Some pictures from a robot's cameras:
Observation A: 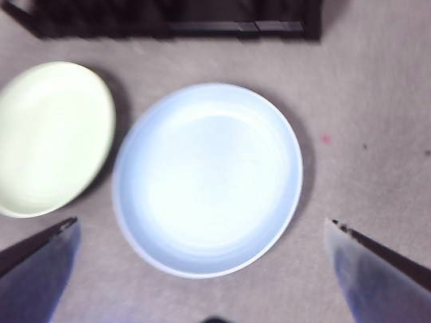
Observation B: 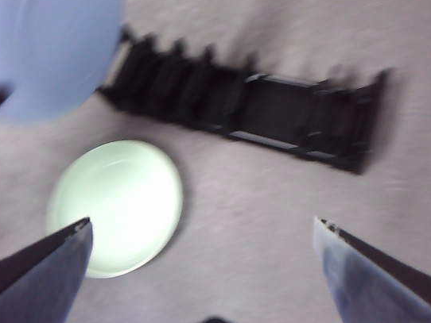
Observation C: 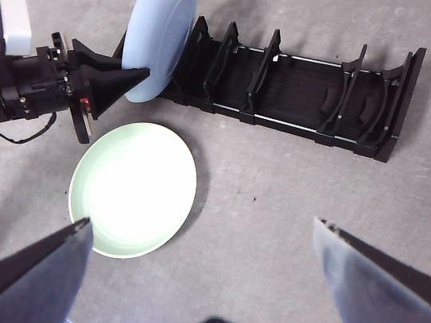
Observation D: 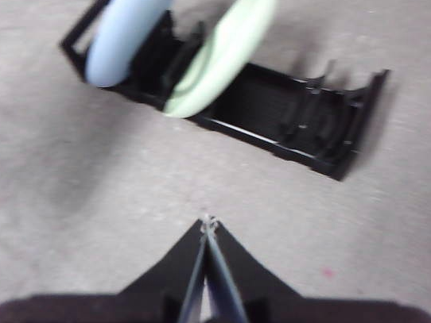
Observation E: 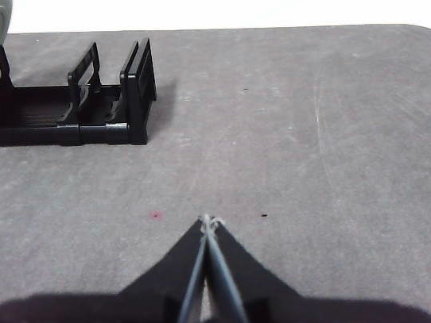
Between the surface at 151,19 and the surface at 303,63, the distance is 331 millimetres.
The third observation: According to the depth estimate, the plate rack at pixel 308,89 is 512 millimetres from the camera.
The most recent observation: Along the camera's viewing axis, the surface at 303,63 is 558 millimetres out.
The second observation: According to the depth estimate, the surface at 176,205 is 517 millimetres from the camera.
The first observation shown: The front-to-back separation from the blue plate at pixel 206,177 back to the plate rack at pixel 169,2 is 62 millimetres.
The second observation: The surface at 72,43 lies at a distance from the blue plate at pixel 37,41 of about 33 millimetres.
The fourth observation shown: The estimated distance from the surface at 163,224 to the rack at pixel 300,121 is 211 millimetres.
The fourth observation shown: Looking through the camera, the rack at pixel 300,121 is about 446 millimetres away.
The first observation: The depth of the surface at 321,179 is 349 millimetres.
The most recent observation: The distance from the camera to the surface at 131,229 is 282 millimetres.
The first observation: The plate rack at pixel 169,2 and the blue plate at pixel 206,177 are 230 millimetres apart.
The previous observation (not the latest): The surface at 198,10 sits 585 millimetres from the camera.
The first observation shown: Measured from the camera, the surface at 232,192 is 371 millimetres away.
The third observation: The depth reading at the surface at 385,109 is 448 millimetres.
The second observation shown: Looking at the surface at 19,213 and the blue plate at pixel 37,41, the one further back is the surface at 19,213.
